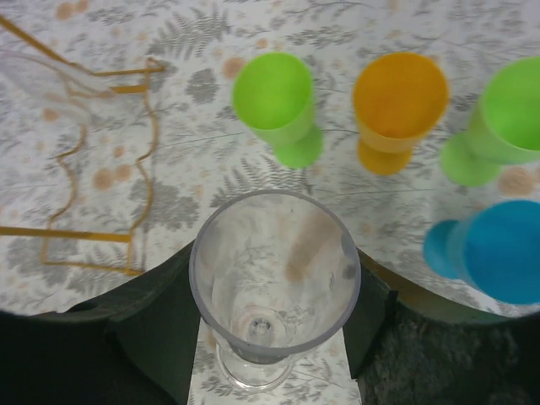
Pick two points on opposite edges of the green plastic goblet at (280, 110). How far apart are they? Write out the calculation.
Real size: about 7.6 cm
Opposite edges: (240, 118), (314, 105)
Size in pixels = sqrt((314 - 240)^2 + (118 - 105)^2) = 75 px
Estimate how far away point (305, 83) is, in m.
0.337
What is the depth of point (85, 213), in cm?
55.7
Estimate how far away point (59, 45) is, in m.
0.620
